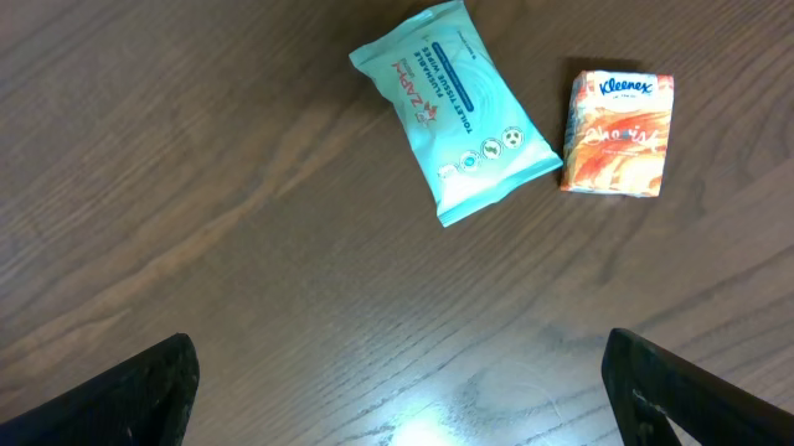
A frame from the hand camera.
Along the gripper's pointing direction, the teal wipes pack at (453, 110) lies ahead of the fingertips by 7 inches.
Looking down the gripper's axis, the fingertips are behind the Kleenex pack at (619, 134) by 7 inches.
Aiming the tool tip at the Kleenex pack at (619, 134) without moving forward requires 5 inches right and 1 inch up.
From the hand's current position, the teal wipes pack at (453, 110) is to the right.
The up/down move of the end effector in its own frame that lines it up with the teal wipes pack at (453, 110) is 1 inch up.
